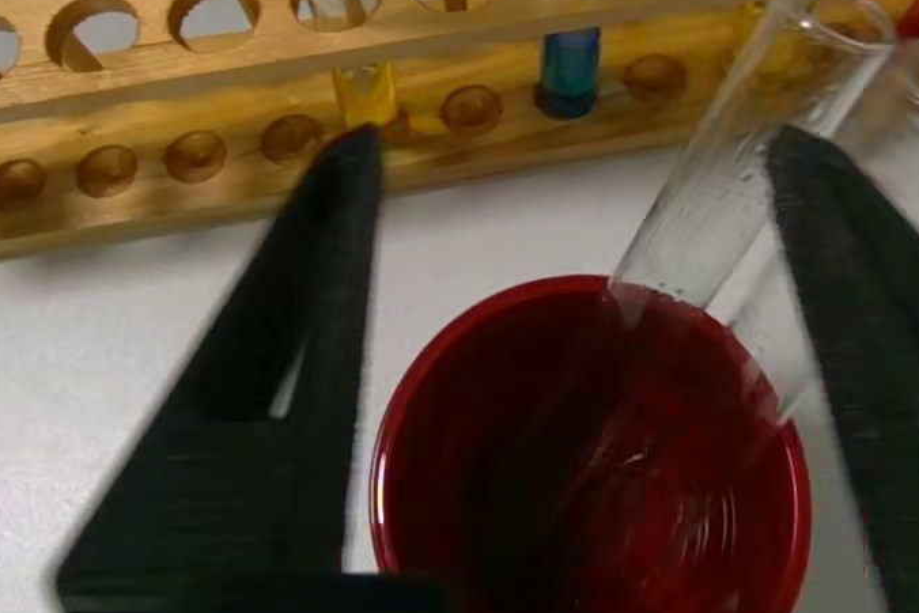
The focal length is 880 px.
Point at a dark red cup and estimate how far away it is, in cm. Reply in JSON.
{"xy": [536, 419], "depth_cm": 20.4}
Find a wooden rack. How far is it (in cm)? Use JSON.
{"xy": [83, 147], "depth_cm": 28.2}
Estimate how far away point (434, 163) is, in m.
0.277
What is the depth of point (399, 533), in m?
0.163
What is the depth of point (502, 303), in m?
0.176
